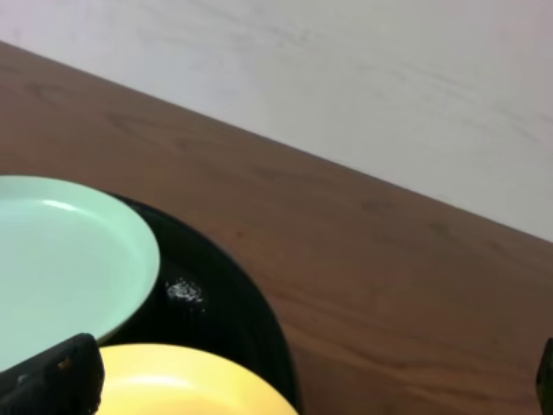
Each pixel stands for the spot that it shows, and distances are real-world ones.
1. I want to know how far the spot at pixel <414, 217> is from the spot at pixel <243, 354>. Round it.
They're about 33cm apart.
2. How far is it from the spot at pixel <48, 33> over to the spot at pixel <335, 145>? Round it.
42cm
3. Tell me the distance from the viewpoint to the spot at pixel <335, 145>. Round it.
61cm or so.
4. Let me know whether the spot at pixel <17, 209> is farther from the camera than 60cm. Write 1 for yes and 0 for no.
0
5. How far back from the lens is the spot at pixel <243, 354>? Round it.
Its depth is about 29cm.
